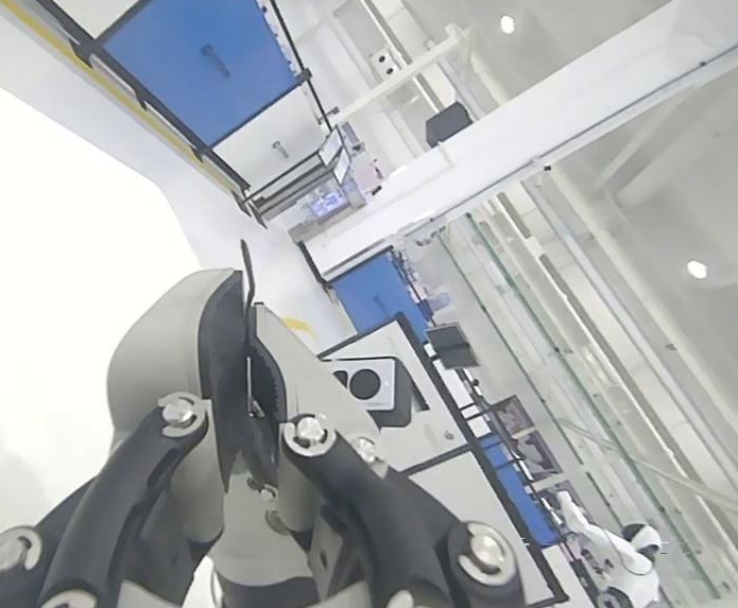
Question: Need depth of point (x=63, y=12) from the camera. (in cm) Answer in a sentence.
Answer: Point (x=63, y=12) sits 202.1 cm from the camera.

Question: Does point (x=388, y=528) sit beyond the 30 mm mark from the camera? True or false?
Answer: True.

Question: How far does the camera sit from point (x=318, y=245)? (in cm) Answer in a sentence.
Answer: The estimated depth of point (x=318, y=245) from the camera is 429.2 cm.

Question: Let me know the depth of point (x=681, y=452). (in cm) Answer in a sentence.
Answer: The distance between the lens and point (x=681, y=452) is 516.1 cm.

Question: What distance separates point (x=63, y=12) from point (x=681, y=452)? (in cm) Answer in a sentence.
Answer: The distance of point (x=63, y=12) from point (x=681, y=452) is about 593.2 cm.

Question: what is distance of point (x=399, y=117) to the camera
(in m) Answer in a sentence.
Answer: The estimated depth of point (x=399, y=117) from the camera is 4.880 m.

